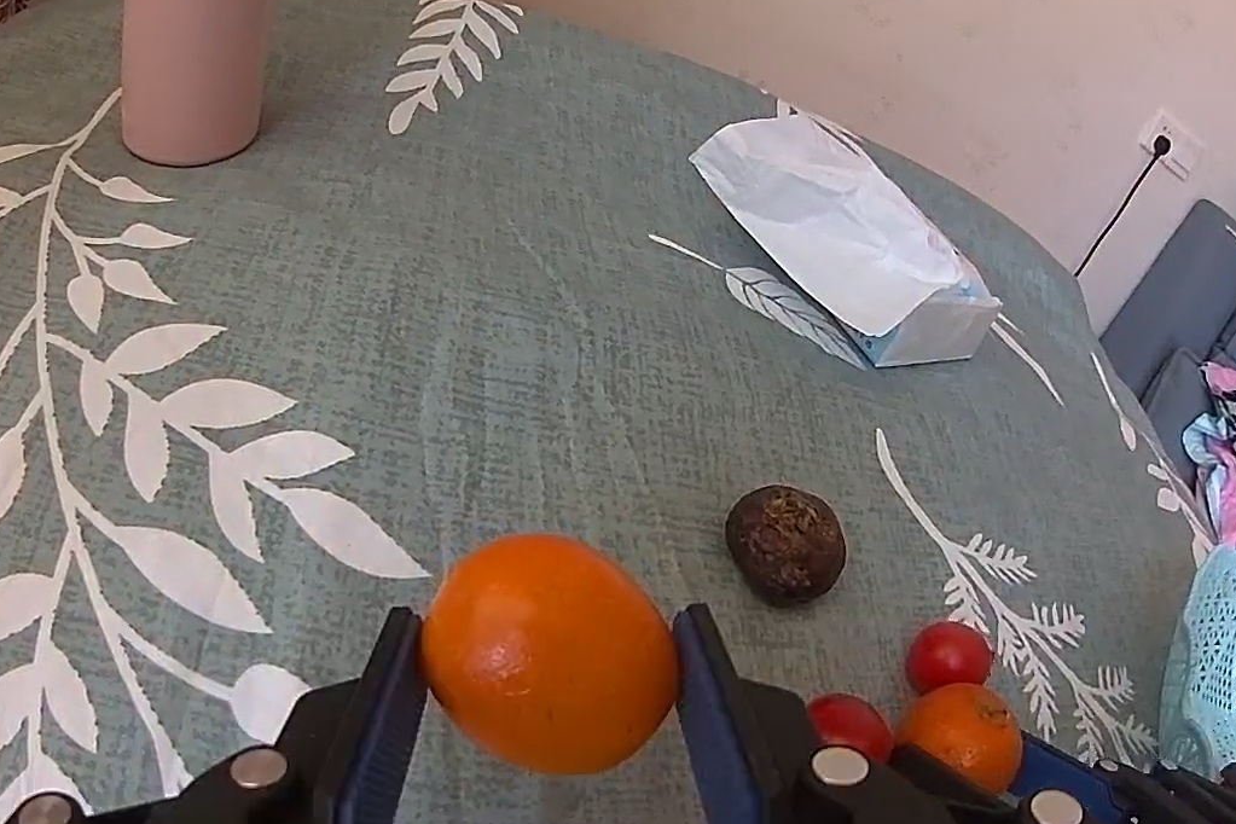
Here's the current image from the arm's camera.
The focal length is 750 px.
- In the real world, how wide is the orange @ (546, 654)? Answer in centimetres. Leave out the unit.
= 4.1
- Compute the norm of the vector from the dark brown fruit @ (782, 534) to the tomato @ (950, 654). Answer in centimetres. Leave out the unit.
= 6.7
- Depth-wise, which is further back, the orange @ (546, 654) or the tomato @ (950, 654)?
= tomato
